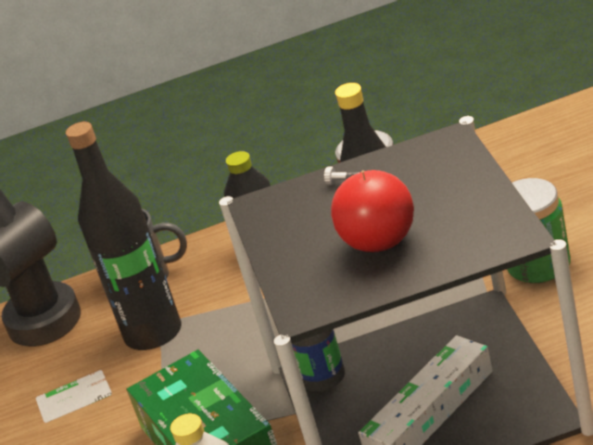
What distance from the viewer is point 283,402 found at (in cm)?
173.3

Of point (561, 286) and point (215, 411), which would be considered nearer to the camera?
point (561, 286)

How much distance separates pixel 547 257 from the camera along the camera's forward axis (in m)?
1.776

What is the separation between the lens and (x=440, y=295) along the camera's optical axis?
182.7cm

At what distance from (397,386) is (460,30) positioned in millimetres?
2596

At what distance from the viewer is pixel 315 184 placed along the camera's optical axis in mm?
1634

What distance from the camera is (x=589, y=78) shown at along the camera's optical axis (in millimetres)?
3814

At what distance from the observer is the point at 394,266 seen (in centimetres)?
148.2

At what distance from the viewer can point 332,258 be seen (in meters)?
1.517

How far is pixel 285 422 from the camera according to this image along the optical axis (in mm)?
1707

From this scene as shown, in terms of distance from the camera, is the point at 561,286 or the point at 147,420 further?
the point at 147,420

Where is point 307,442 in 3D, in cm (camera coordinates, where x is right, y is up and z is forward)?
(1.0, -21.6, 149.6)

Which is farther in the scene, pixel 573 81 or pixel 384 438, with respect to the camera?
pixel 573 81

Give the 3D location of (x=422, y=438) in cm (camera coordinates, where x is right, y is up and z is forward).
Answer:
(13.3, -22.8, 161.0)

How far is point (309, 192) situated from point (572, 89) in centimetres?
228.8

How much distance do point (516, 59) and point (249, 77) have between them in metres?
0.751

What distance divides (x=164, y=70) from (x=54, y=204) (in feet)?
1.977
